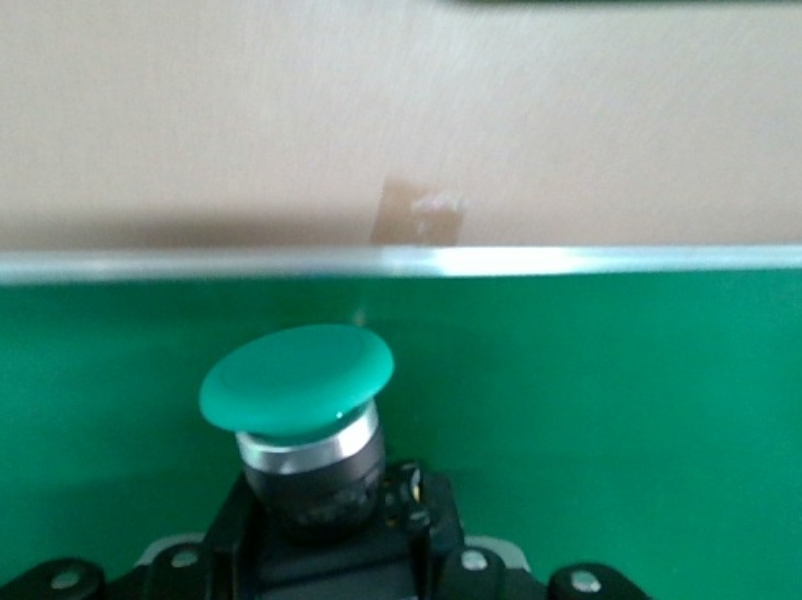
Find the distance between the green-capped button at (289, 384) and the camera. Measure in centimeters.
It's about 11.8 centimeters away.
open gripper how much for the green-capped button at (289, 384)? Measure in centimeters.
roughly 3.7 centimeters
